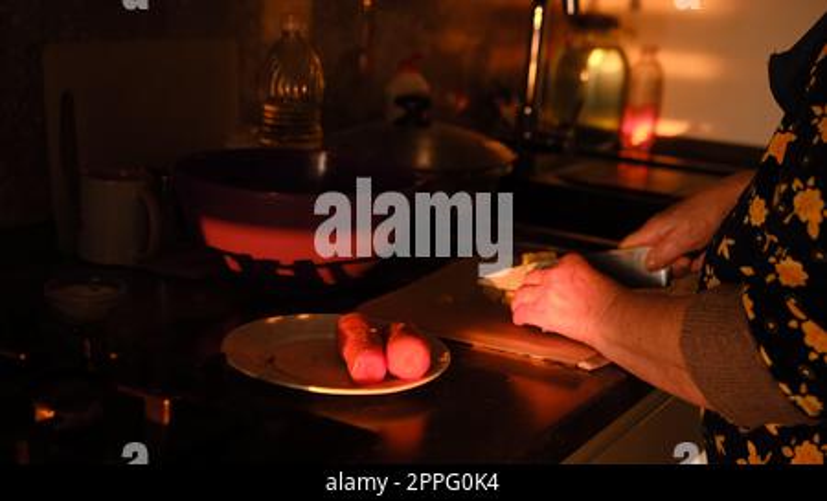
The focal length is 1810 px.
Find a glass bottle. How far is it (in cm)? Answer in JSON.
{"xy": [293, 92], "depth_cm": 222.7}
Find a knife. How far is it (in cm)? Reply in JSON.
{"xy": [601, 263], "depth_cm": 200.1}
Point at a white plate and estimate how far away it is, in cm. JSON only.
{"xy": [309, 356], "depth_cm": 179.0}
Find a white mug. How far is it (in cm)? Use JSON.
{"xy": [118, 219], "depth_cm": 199.5}
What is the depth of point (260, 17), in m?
2.228
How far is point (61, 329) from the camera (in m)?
1.793
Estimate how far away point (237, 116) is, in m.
2.230
